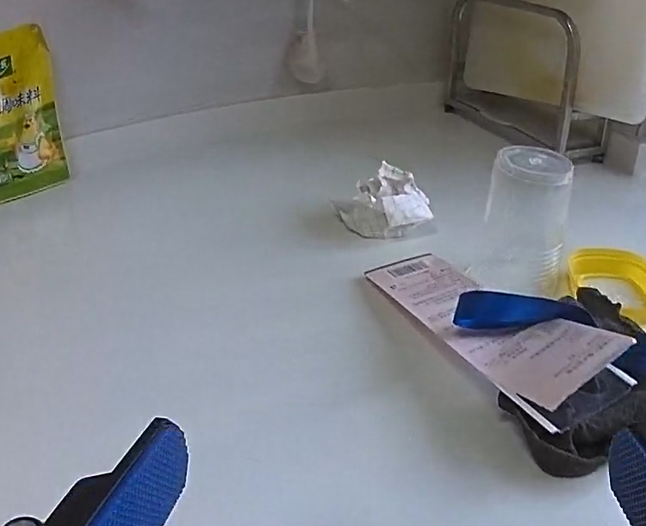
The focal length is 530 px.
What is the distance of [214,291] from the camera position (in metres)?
0.347

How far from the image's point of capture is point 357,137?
58.5cm

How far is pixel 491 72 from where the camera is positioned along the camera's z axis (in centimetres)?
58.1

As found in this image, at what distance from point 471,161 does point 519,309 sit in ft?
1.030

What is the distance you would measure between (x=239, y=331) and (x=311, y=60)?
38.4 cm

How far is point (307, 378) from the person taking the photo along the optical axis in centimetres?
27.7

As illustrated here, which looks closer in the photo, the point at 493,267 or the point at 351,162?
the point at 493,267

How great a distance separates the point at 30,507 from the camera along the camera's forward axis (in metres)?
0.205

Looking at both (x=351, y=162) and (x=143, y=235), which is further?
(x=351, y=162)

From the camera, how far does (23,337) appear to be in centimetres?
30.8

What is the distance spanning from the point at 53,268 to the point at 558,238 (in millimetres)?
364

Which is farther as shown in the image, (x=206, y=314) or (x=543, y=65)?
(x=543, y=65)

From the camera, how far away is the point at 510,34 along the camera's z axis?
53.0cm

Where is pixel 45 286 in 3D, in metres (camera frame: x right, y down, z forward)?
(-0.209, 0.016, 0.356)

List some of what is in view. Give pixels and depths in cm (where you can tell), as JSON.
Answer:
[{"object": "blue ribbon", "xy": [520, 310], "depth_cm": 24.0}, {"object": "yellow seasoning pouch", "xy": [8, 118], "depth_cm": 46.7}, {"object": "dark grey cloth", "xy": [606, 416], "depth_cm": 20.9}, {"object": "cutting-board rack", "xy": [520, 71], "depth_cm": 53.1}, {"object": "upturned clear cup", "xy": [524, 217]}, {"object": "white counter", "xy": [141, 347], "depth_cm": 30.1}]

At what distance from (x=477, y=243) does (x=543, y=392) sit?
20.0 centimetres

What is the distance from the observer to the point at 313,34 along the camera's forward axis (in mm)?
567

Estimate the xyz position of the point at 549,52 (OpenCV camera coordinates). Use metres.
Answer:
(0.227, -0.221, 0.480)
